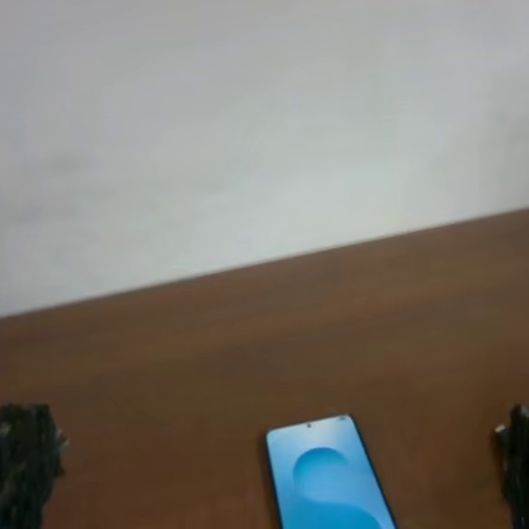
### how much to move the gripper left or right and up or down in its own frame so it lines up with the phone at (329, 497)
right: 1 inch, down: 9 inches

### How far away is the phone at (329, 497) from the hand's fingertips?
around 11 inches

